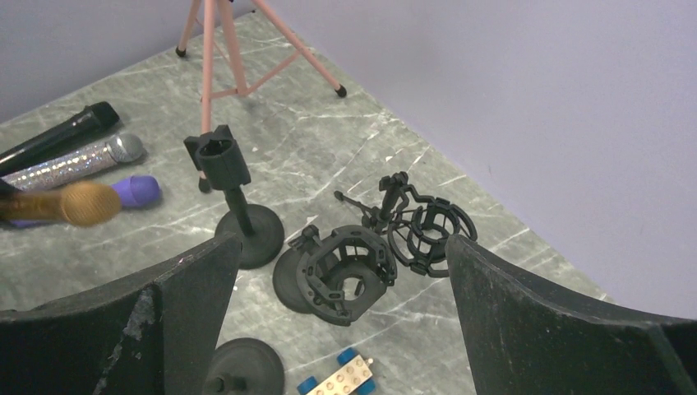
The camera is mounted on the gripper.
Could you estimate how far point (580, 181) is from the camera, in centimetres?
53.0
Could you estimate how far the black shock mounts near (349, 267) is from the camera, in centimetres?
41.1
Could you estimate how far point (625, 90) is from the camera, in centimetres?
42.1
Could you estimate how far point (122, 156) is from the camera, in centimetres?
59.5
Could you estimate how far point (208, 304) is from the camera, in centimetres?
12.0
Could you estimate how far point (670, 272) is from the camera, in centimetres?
50.5
